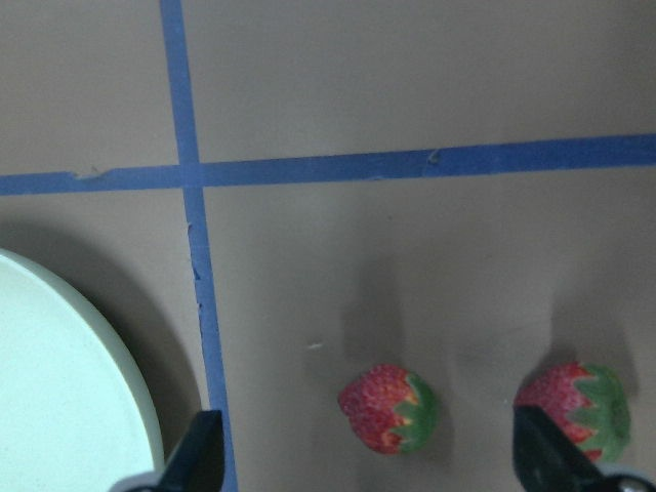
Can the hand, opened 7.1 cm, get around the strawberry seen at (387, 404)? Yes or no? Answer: Yes
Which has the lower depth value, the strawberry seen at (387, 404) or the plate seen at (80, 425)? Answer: strawberry
